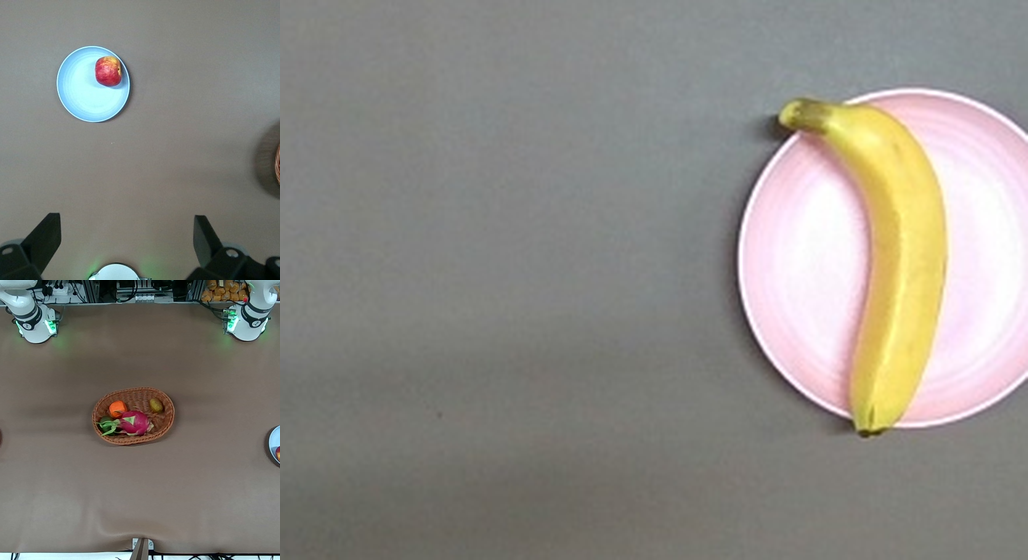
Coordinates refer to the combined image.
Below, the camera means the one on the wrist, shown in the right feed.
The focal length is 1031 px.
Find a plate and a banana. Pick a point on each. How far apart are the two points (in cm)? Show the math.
Plate: pixel (1008, 261), depth ≈ 60.5 cm
Banana: pixel (889, 261), depth ≈ 58.3 cm
Offset across the image ≈ 7.6 cm
Depth offset = 60.5 - 58.3 = 2.2 cm
Total distance = sqrt(offset across the image^2 + depth offset^2) = sqrt(7.6^2 + 2.2^2) = 7.9 cm
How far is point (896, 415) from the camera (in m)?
0.59
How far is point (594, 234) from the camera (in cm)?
62.2
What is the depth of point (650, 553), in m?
0.63
